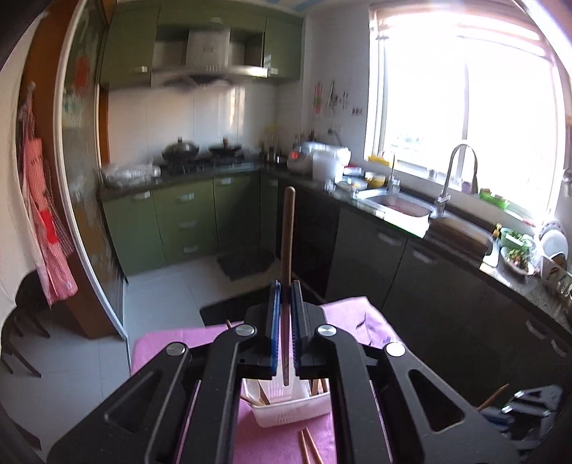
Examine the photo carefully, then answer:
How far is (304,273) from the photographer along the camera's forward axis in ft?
5.132

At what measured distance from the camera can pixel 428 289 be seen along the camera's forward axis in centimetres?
74.2

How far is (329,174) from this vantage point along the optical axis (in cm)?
130.8

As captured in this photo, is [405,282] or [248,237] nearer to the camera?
[405,282]

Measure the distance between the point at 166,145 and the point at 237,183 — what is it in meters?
0.801

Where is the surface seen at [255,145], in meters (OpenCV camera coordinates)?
(-0.300, -0.936, 2.191)

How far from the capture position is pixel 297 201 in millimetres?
1412

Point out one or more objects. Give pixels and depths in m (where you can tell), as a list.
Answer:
- white utensil holder (286, 410): 0.206 m
- brown chopstick (287, 232)

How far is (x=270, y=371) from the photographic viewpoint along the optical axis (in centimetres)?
6.9

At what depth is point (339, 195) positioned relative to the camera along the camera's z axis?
1.118 metres

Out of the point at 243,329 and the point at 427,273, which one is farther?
the point at 427,273

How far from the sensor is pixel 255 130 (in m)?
2.123

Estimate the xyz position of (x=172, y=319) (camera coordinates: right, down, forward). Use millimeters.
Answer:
(-747, 576, 1263)

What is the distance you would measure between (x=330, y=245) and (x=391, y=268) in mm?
408

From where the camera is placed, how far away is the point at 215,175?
1565 millimetres

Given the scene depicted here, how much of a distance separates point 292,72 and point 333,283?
6.067 ft

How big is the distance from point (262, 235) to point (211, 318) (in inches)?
35.77

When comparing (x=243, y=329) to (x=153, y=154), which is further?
(x=153, y=154)
